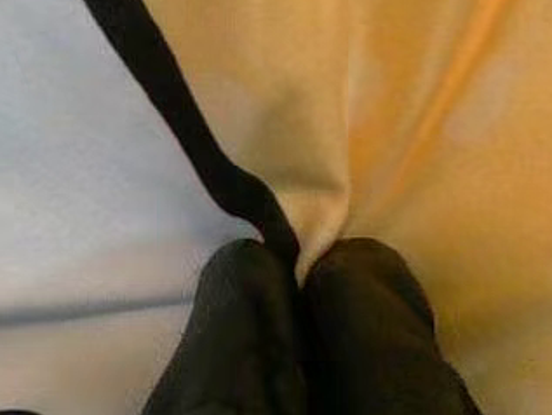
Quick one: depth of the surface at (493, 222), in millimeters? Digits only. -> 87
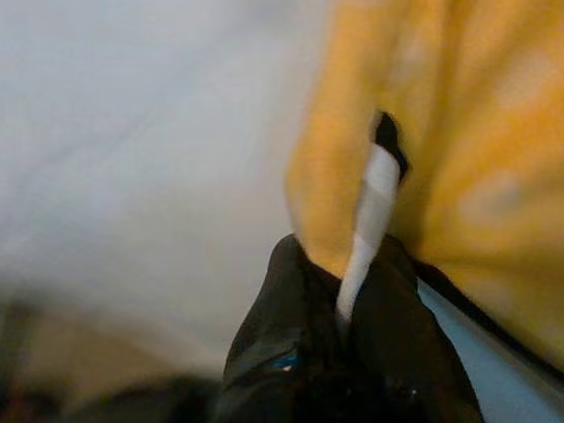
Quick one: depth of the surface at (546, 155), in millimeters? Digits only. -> 71
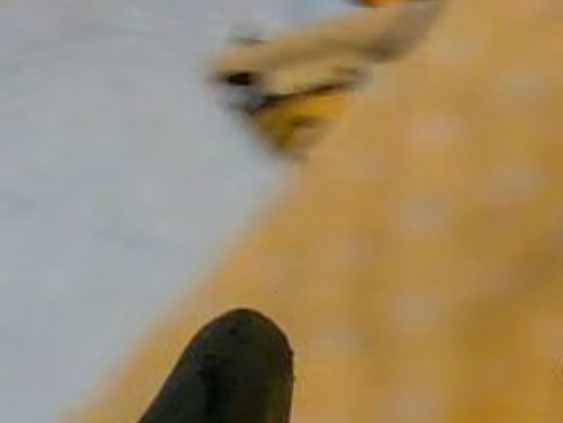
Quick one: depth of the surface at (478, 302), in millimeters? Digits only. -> 193
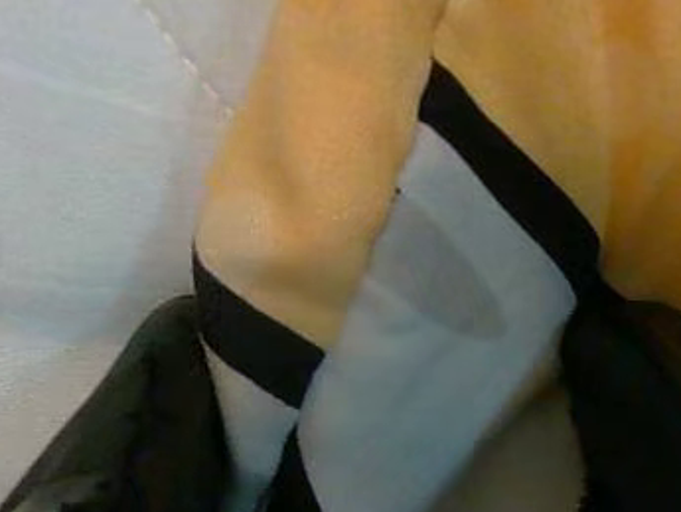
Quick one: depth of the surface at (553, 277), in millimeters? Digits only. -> 83
